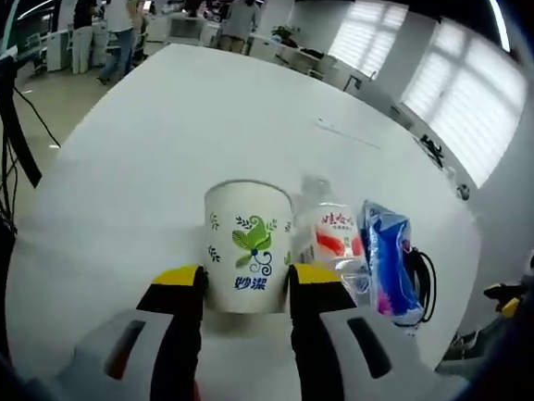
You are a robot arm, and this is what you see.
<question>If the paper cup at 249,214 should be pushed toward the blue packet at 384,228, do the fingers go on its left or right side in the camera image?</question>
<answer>left</answer>
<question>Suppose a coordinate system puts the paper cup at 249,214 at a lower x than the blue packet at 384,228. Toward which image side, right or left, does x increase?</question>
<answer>right</answer>
